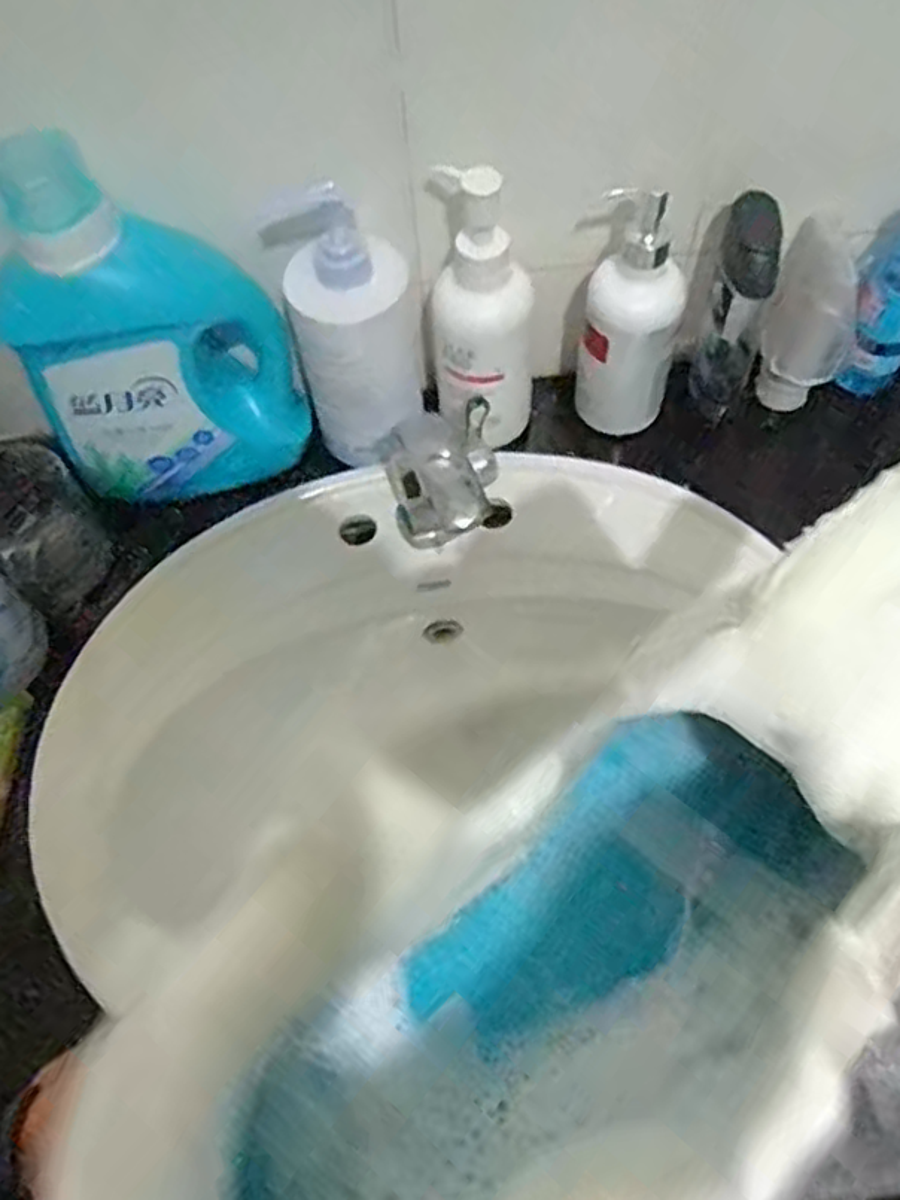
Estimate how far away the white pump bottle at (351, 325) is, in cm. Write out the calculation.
Opposite edges: (290, 196), (372, 463)
Actual size ≈ 19.2 cm
Size in pixels = √((372 - 290)² + (463 - 196)²) = 279 px
Focal length ≈ 900 px
Depth = focal length × actual size / size in pixels = 900 × 19.2 / 279 = 61.9 cm
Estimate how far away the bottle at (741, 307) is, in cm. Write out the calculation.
Opposite edges: (763, 191), (710, 422)
Actual size ≈ 17.0 cm
Size in pixels = √((763 - 710)² + (422 - 191)²) = 237 px
Depth = focal length × actual size / size in pixels = 900 × 17.0 / 237 = 64.6 cm
